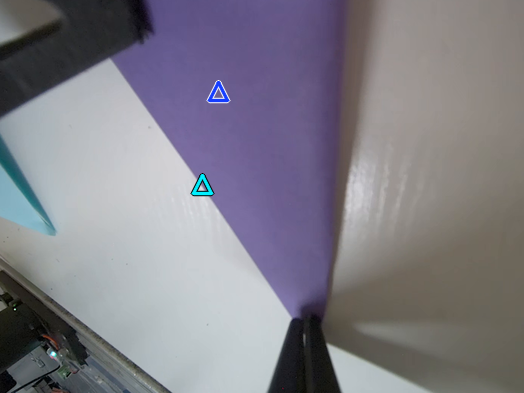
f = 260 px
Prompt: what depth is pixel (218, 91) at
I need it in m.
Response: 0.068 m

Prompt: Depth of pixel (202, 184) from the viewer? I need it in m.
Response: 0.095 m

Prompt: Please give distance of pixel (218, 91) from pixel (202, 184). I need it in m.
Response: 0.036 m

